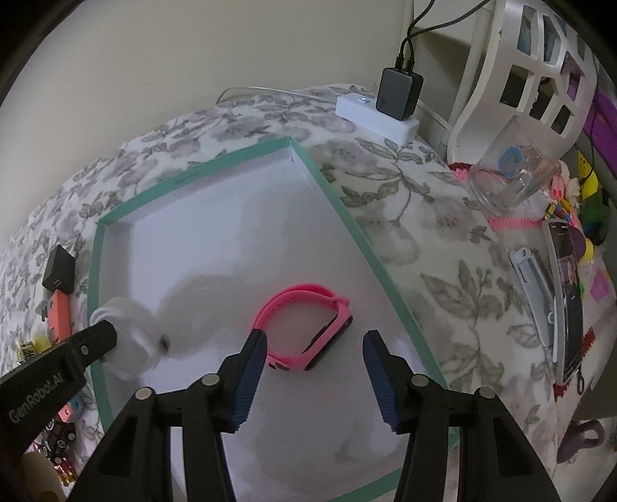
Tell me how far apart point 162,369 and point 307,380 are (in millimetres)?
107

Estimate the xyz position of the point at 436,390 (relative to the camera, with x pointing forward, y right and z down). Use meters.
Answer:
(0.065, 0.042, 0.040)

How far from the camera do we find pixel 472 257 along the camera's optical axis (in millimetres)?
181

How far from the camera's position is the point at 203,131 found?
0.900 ft

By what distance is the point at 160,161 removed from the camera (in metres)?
0.247

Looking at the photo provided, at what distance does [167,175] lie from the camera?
23.2 cm

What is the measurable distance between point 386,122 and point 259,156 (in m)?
0.164

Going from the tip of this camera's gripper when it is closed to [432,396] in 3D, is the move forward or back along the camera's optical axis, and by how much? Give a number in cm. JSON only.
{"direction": "back", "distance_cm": 6.7}

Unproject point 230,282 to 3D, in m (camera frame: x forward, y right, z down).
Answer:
(0.169, -0.061, 0.008)

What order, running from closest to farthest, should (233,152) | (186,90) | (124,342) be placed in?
1. (124,342)
2. (233,152)
3. (186,90)

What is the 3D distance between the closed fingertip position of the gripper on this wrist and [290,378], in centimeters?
3.5

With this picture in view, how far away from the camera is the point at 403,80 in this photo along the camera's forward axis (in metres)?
0.185

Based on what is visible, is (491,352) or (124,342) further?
(491,352)

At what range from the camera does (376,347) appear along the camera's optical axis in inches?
3.76

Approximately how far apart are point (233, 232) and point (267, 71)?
1.154 ft

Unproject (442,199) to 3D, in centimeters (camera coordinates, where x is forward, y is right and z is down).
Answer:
(21.1, 13.4, -7.5)

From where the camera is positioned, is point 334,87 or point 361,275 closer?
point 361,275

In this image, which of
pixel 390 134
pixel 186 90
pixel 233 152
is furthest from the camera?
pixel 186 90

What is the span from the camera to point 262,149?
0.210 meters

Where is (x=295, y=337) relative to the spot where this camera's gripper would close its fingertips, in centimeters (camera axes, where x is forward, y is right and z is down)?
(2.2, -1.2, 0.6)

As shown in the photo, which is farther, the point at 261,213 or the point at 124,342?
the point at 261,213

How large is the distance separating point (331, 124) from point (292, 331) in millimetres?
266

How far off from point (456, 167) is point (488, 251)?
132mm

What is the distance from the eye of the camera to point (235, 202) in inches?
8.03

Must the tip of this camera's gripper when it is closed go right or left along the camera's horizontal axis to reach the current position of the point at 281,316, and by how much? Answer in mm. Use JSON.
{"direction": "left", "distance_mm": 22}

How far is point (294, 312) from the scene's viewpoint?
158mm

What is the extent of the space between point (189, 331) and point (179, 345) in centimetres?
1.4
